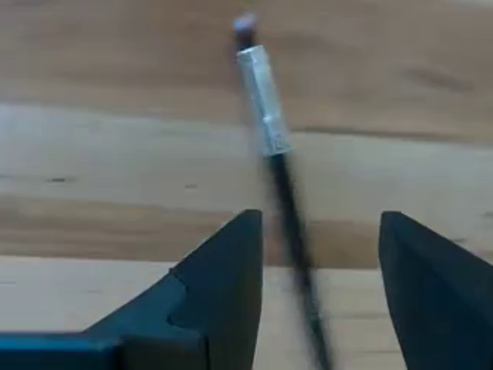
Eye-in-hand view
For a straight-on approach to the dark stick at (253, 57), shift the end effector 1.9 centimeters left and 3.3 centimeters up.
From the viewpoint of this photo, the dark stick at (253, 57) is 13.7 centimeters away.
